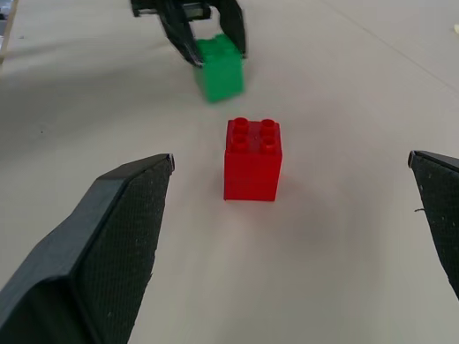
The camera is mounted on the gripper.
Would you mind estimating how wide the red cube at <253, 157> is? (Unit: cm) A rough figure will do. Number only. 3
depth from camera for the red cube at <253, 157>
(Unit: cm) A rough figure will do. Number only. 19
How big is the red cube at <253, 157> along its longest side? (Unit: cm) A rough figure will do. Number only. 5
